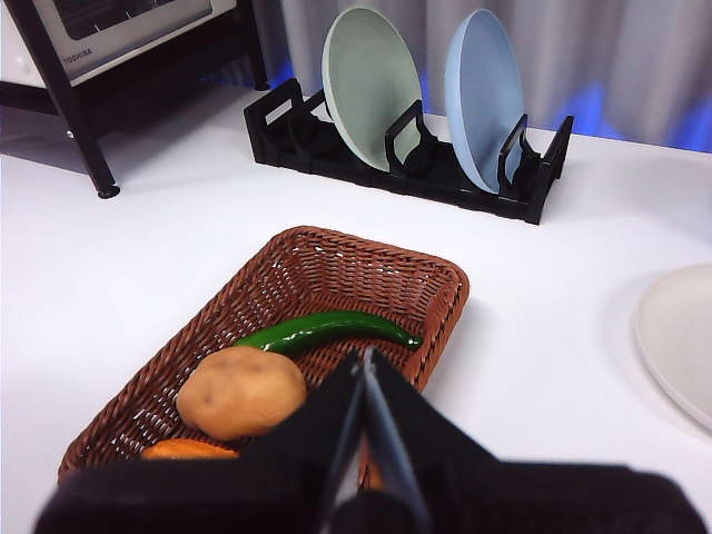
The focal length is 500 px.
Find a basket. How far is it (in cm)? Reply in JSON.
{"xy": [309, 269], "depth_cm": 50.2}
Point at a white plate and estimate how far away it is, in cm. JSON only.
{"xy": [673, 322], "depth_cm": 45.4}
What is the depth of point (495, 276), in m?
0.529
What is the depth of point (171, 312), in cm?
51.7
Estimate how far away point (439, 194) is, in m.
0.631
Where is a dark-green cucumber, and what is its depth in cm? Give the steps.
Location: (300, 334)
Edges: (246, 336), (402, 329)
Size in pixels = √((402 − 246)² + (336 − 329)²) = 156 px
Real size ≈ 13.3 cm
Depth = focal length × real size / size in pixels = 500 × 13.3 / 156 = 42.6 cm
